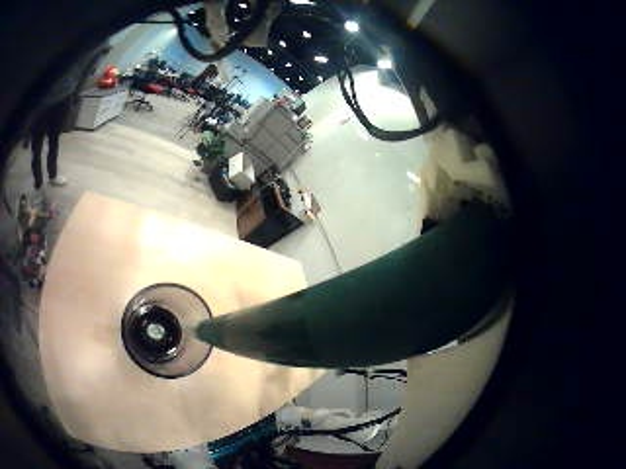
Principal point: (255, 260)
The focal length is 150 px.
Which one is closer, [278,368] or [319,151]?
[278,368]

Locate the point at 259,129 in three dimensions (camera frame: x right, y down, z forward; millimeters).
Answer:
(55, -1637, 1445)

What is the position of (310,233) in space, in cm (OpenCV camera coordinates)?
(60.4, -29.2, 153.0)

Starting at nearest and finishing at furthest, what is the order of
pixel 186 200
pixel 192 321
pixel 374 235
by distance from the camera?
pixel 192 321 → pixel 374 235 → pixel 186 200

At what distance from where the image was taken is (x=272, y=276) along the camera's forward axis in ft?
2.458

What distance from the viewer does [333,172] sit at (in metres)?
1.421

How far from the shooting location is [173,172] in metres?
1.491

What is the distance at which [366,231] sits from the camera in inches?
42.51

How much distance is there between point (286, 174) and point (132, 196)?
79.90 inches

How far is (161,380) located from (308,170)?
2.295m

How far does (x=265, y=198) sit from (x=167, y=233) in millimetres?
1421

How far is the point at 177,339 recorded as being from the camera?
0.833 ft

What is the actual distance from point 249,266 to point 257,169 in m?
1.894

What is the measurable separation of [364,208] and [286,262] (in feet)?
3.242

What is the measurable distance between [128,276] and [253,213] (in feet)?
4.995

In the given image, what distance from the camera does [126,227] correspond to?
1.143ft

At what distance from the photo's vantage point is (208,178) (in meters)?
1.913

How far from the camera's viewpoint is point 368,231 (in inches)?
42.02

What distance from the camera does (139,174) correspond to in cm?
115.0

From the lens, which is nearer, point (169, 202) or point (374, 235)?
point (374, 235)

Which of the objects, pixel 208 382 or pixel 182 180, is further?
pixel 182 180

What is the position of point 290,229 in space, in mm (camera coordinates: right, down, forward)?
(422, -363, 1686)

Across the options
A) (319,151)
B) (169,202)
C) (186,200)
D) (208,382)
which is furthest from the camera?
(319,151)
